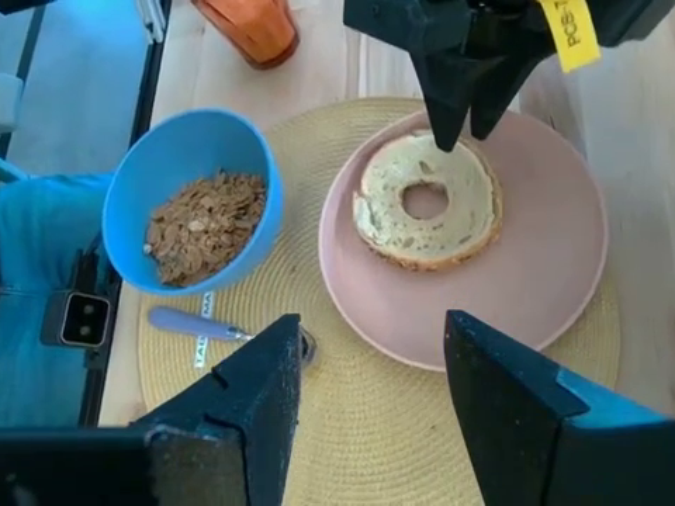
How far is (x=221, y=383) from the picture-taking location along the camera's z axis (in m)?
0.069

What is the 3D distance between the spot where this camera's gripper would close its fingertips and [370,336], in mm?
216

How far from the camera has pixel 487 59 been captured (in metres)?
0.243

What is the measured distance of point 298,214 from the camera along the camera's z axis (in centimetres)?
39.3

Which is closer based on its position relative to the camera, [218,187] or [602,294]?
[602,294]

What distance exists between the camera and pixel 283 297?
0.377 metres

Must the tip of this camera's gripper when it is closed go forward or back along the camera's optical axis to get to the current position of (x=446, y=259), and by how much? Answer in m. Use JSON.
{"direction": "forward", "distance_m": 0.209}

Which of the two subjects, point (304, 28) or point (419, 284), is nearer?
point (419, 284)

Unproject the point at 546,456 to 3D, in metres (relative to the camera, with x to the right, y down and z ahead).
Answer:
(0.030, 0.029, 0.065)

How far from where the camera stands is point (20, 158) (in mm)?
1771

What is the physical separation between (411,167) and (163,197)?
21.8 cm

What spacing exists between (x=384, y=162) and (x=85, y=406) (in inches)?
13.41

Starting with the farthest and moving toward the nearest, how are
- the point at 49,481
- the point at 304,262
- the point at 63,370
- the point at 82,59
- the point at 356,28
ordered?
the point at 82,59 > the point at 63,370 > the point at 304,262 > the point at 356,28 > the point at 49,481

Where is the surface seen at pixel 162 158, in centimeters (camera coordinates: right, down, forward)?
(-15.0, -8.1, 38.8)

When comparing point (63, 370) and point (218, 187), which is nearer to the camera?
point (218, 187)

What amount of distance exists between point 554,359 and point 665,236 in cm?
11.1

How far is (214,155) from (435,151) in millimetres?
190

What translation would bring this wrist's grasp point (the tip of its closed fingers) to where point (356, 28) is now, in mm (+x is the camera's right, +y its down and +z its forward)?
(0, -127, 112)

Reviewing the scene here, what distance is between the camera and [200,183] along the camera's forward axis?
40.8cm

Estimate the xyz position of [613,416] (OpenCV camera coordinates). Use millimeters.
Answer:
(37, 22, 61)

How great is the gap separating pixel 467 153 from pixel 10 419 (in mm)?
681

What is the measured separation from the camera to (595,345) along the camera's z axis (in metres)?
0.300

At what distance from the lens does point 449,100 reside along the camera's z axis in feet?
0.883

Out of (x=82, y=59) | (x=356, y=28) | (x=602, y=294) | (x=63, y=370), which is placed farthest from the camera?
(x=82, y=59)

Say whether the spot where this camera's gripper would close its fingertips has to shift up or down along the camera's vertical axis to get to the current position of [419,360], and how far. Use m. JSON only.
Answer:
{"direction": "down", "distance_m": 0.053}

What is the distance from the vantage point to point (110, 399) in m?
0.401

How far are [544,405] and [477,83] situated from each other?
0.280 metres
